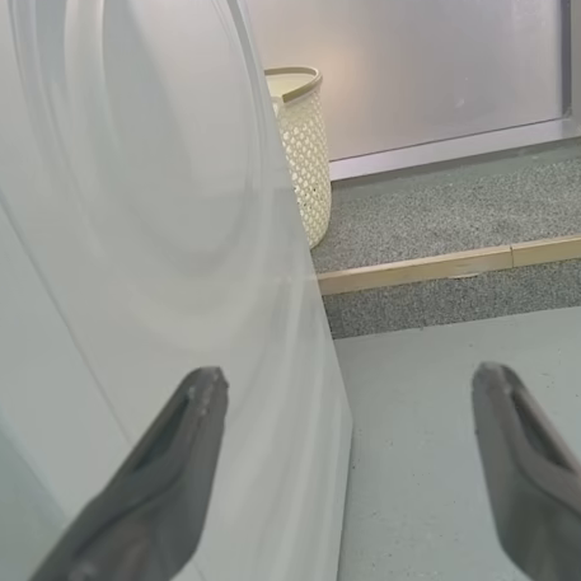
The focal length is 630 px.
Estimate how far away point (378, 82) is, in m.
1.09
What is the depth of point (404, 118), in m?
1.13
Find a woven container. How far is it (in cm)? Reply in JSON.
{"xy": [293, 90], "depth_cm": 82.9}
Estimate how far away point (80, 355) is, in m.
0.25
